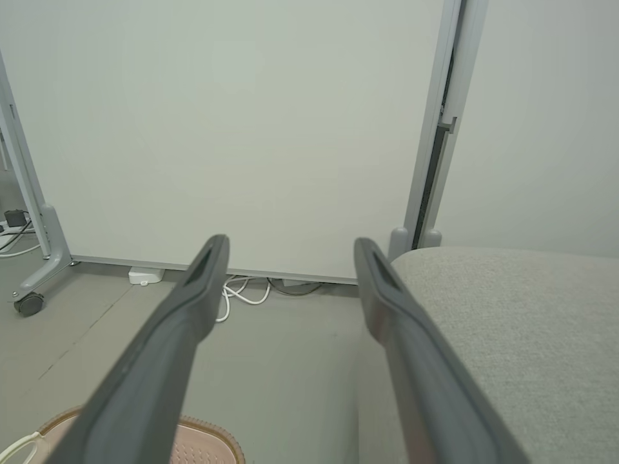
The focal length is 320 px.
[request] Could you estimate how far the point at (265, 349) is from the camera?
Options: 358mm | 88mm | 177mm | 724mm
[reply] 724mm
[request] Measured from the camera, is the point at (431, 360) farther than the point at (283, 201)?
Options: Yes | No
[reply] No
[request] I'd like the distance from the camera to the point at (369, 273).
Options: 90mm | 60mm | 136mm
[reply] 90mm
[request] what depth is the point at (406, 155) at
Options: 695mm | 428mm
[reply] 695mm
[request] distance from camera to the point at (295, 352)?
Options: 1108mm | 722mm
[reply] 722mm
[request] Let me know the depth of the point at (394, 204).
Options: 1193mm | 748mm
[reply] 748mm
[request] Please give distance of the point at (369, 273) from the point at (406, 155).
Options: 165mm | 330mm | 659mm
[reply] 659mm
